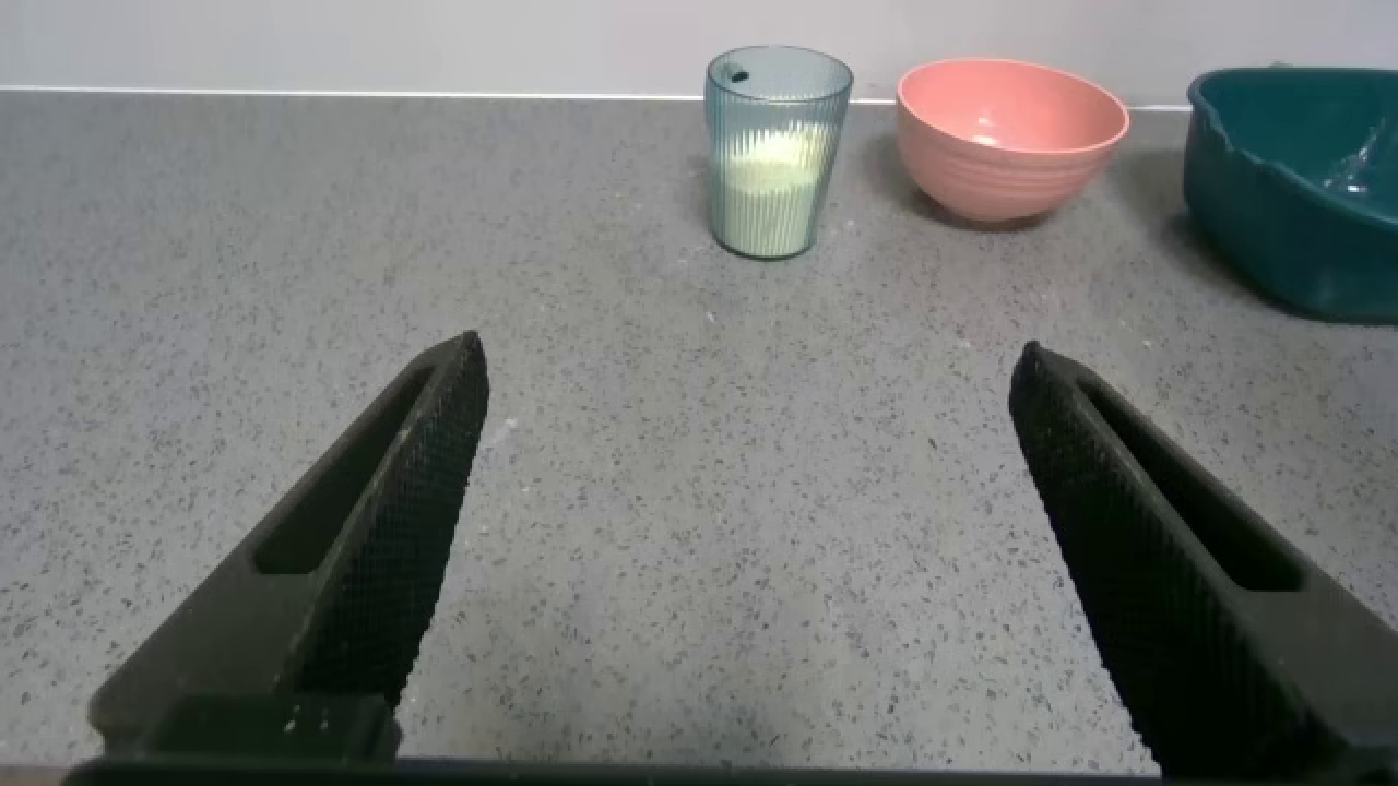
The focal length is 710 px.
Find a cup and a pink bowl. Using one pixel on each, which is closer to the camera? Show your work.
Cup: pixel (778, 134), depth: about 39.4 cm
Pink bowl: pixel (1012, 129), depth: about 51.5 cm
Depths: 39.4 < 51.5
Closer: cup
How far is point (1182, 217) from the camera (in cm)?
50.1
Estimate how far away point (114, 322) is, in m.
0.413
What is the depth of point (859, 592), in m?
0.292
